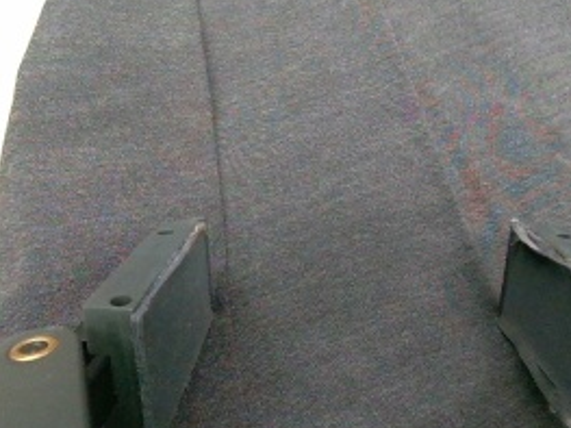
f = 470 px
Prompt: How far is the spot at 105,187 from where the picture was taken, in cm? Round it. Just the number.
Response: 11

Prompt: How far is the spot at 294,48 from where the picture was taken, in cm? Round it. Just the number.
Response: 15

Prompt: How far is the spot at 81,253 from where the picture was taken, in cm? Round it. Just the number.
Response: 10

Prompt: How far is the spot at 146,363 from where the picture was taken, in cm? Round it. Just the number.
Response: 7

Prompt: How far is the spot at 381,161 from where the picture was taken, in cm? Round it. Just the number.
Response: 13

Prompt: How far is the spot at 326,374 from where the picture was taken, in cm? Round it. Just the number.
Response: 10

